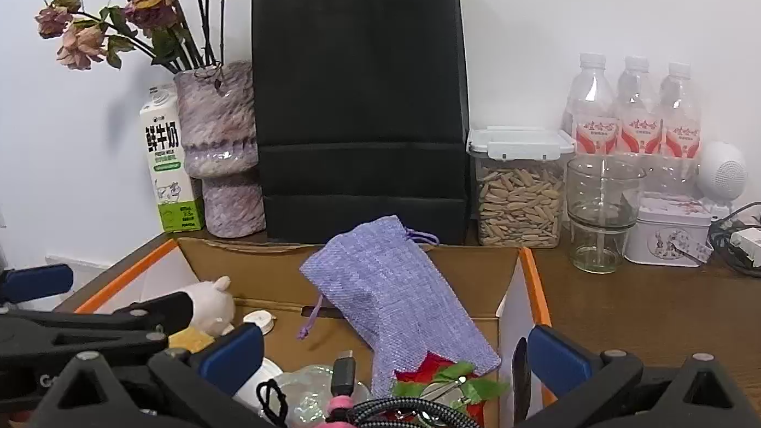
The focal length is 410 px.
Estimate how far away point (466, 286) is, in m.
0.324
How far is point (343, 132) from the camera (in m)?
0.452
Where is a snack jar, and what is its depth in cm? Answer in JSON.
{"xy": [519, 163], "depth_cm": 41.9}
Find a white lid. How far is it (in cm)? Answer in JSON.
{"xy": [498, 142], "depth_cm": 41.2}
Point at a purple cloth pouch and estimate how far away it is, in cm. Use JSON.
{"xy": [385, 286], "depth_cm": 27.0}
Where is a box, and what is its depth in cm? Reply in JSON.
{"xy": [498, 286], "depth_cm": 32.0}
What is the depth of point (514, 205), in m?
0.439
